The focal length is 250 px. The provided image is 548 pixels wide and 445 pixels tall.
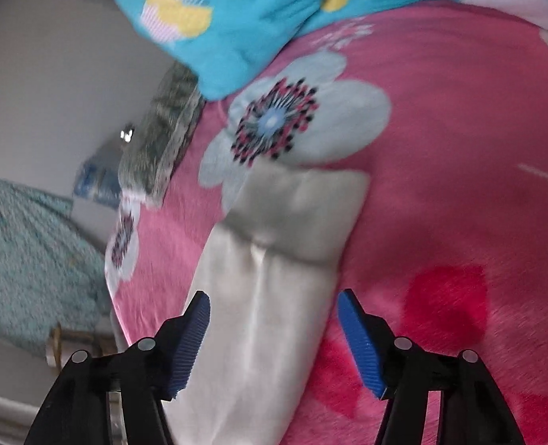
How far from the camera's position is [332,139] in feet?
0.58

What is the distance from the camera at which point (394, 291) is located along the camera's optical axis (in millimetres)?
111

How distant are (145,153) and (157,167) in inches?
2.65

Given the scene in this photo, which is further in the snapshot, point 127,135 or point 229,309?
point 127,135

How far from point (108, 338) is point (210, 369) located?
166.0 cm

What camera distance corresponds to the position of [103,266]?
4.884ft

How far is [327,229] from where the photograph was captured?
0.488 feet

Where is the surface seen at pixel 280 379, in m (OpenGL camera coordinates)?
(0.004, -0.095, -0.129)

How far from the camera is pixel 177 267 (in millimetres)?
270

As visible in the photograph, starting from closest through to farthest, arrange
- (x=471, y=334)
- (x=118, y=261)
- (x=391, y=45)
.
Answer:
(x=471, y=334) → (x=391, y=45) → (x=118, y=261)

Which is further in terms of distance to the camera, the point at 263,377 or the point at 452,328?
the point at 263,377

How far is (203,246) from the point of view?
9.64 inches

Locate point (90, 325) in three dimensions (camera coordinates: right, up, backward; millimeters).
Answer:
(-1455, -785, -1422)

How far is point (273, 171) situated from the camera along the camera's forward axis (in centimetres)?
20.4

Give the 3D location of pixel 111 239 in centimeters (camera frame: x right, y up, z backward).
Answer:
(-42.1, -3.9, -54.0)

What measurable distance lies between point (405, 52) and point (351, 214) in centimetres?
15.3

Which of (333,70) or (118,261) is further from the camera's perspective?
(118,261)

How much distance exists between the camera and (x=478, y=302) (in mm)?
78

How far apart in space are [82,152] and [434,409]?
6.306 feet

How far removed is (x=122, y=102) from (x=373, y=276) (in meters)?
1.90

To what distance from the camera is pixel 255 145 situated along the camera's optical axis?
25.0 cm

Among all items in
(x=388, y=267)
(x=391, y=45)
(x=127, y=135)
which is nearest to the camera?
(x=388, y=267)

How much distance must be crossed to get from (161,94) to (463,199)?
598 mm
